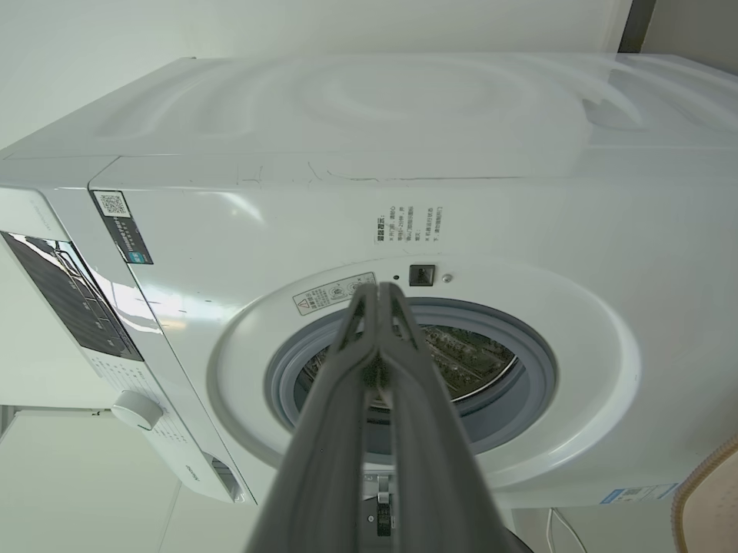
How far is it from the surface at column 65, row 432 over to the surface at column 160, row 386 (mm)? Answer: 1328 mm
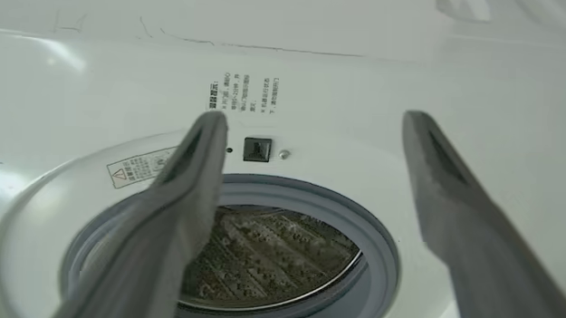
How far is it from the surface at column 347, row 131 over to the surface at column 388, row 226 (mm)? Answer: 147 mm
